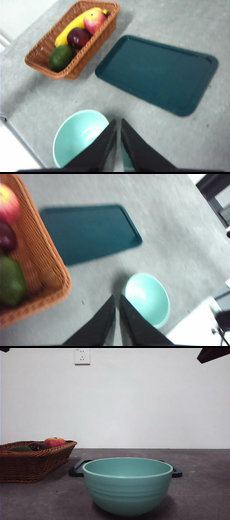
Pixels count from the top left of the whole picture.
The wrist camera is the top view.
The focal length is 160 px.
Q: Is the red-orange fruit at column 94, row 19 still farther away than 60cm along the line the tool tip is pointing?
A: No.
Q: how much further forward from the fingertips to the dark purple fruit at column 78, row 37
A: Something like 37.8cm.
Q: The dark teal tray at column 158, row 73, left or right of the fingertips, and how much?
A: About 9.6cm to the right.
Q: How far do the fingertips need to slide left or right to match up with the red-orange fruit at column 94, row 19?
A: 6.8cm to the left, more or less.
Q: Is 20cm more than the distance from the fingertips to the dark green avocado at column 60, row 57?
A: No.
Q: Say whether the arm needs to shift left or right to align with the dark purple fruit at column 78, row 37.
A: That's left.
